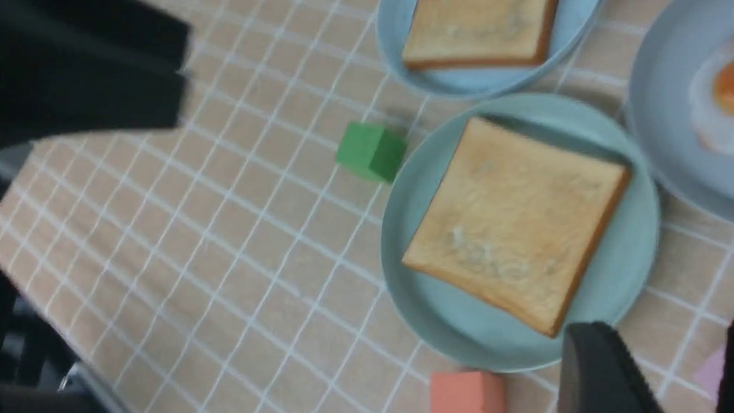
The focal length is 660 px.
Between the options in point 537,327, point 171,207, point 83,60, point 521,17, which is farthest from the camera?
point 171,207

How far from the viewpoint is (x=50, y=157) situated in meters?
0.776

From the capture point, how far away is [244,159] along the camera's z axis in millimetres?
602

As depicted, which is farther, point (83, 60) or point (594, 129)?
point (594, 129)

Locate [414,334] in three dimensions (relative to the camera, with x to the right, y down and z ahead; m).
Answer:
(0.033, 0.088, 0.450)

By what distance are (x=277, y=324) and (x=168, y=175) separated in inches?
8.61

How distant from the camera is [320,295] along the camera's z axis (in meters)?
0.505

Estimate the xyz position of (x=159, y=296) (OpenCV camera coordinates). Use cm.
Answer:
(-18.4, 8.0, 59.9)

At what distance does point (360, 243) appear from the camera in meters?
0.502

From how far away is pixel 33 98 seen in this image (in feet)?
0.785

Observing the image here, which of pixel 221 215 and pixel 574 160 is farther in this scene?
pixel 221 215

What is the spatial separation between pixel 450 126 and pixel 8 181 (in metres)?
0.625

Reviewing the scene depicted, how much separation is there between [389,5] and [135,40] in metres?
0.306

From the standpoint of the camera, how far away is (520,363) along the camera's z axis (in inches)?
15.45

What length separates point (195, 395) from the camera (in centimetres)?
53.7

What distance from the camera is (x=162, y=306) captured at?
0.594 m

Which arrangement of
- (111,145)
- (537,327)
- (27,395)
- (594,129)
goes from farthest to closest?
(111,145)
(27,395)
(594,129)
(537,327)

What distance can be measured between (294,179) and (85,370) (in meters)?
0.263

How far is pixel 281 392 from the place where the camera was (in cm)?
49.4

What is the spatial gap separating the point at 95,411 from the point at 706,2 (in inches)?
22.27

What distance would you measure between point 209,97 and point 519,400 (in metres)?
0.425

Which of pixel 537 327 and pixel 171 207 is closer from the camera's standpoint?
pixel 537 327

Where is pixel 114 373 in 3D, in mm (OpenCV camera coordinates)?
(-222, 147, 597)
